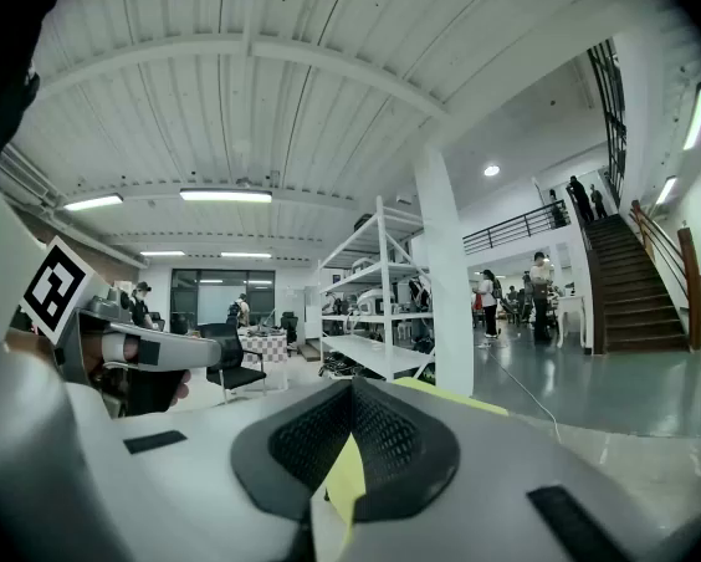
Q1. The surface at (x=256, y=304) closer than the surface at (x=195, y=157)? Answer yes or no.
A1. No

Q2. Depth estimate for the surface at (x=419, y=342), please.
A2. Approx. 6.5 ft

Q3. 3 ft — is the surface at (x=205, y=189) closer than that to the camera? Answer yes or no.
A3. No

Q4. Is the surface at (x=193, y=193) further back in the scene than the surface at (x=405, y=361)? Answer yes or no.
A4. Yes

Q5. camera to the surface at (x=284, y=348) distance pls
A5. Approx. 7.7 ft

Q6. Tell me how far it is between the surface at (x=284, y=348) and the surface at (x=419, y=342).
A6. Approx. 5.6 ft

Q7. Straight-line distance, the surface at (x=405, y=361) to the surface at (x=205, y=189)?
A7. Approx. 9.3 ft

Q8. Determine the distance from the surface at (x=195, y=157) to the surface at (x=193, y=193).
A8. Approx. 1.4 ft

